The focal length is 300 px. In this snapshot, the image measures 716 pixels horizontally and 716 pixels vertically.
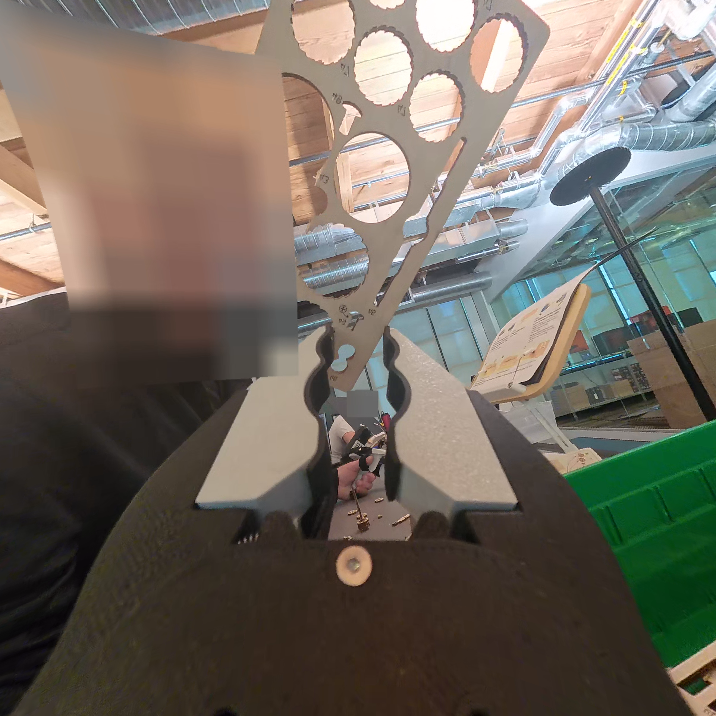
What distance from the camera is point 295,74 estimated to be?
11.2cm

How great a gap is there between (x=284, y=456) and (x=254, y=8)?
6.447 ft

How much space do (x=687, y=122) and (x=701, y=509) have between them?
426.7cm

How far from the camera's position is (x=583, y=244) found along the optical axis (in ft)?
16.400

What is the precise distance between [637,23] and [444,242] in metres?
2.220

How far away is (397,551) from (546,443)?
96.8cm

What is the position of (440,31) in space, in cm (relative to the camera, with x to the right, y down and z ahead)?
(60.4, -239.2, 219.8)

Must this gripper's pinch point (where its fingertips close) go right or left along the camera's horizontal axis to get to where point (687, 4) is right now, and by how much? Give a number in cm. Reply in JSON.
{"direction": "right", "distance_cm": 202.2}

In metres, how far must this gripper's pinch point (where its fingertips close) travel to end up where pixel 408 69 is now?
3.284

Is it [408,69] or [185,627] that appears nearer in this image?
[185,627]

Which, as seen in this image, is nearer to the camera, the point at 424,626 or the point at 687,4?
the point at 424,626

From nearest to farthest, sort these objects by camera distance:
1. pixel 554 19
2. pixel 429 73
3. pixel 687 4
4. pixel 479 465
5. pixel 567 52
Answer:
pixel 479 465
pixel 429 73
pixel 687 4
pixel 554 19
pixel 567 52

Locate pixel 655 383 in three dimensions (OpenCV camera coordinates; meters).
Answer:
(2.992, 0.261, 3.022)

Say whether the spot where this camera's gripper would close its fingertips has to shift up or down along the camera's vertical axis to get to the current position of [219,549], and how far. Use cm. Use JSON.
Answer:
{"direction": "down", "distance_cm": 5.0}

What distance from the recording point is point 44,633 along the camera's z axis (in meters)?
0.249

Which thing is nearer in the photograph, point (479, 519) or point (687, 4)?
point (479, 519)

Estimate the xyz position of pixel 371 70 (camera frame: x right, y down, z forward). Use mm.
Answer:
(110, -2269, 2370)

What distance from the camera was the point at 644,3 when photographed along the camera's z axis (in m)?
2.017

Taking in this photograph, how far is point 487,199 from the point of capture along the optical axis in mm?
3330

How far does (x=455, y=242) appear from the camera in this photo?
3995 millimetres

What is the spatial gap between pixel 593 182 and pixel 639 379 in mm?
4599

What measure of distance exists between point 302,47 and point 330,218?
2272 mm

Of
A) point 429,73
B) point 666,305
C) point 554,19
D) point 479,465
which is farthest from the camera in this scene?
point 666,305

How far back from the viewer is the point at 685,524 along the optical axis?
0.742 feet

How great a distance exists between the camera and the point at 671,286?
4.296 metres

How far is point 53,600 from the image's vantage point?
259 mm

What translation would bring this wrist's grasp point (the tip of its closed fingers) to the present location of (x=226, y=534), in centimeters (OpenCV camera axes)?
(-2.5, 4.8, -9.6)
